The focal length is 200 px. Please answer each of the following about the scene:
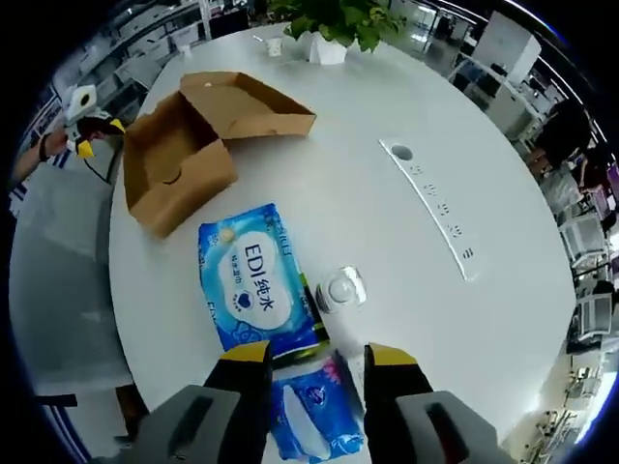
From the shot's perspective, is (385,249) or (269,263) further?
(385,249)

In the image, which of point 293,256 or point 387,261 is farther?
point 387,261

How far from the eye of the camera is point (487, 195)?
31.3 centimetres

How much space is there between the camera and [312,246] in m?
0.262

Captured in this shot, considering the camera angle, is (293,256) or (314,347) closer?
(314,347)

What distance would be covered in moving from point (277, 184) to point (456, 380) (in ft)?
1.337

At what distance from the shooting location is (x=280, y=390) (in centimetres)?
16.1

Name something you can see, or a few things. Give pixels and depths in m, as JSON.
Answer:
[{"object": "blue wipes pack", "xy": [256, 285], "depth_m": 0.210}, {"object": "small bottle", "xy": [340, 289], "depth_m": 0.131}, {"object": "tabletop", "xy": [387, 250], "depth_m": 0.264}, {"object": "box", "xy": [192, 145], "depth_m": 0.310}]

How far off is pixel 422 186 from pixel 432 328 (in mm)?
226

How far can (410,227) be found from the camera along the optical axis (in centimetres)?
27.7

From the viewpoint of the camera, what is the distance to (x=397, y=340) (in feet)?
0.752

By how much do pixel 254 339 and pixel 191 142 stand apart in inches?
14.99

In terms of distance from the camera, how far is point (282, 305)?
205 millimetres

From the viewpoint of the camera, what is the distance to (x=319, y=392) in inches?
6.37

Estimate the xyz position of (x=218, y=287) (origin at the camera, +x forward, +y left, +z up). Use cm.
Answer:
(20.9, 11.3, -4.4)

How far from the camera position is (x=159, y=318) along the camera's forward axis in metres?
0.220

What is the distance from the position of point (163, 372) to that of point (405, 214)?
437 millimetres

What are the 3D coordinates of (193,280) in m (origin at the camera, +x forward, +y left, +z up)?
(0.240, 0.169, -0.043)
